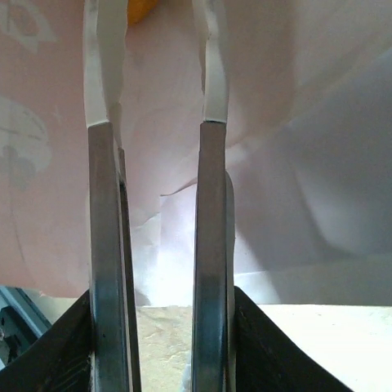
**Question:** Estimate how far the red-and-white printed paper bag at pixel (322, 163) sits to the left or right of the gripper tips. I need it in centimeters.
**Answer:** 7.6 cm to the right

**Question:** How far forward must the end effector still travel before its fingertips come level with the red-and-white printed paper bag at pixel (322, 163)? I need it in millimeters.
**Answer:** 73 mm

